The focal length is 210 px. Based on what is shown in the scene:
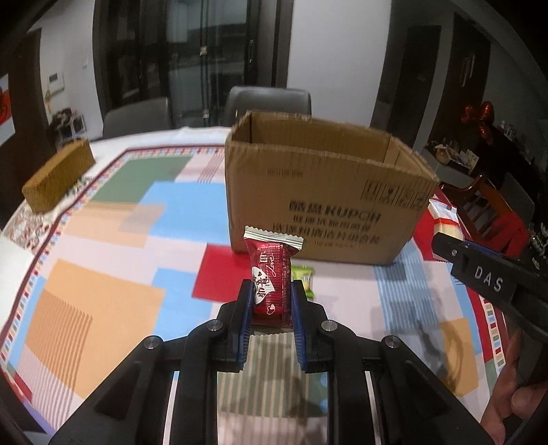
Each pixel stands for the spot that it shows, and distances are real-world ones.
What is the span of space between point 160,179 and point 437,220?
48.1 cm

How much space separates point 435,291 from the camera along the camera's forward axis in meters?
0.247

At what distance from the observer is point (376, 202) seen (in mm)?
199

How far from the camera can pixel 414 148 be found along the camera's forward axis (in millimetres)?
2122

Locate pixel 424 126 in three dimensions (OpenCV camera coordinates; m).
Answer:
(1.869, -1.300, 1.813)

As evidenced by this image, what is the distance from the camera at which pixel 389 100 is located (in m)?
2.523

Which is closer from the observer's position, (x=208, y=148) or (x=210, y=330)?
(x=210, y=330)

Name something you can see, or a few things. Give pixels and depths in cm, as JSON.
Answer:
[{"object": "tablecloth", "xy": [103, 274], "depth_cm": 23.7}]

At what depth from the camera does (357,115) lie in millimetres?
1163

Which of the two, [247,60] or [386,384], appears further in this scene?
[247,60]

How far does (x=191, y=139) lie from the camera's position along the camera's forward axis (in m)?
0.560

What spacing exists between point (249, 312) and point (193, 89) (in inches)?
65.36

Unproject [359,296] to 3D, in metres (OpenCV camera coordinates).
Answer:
(0.114, 0.082, 0.247)

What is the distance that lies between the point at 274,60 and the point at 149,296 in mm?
1399

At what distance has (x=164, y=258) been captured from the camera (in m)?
0.269

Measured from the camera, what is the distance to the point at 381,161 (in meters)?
0.304

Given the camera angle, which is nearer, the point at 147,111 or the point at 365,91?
the point at 147,111

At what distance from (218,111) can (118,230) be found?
138.6 cm
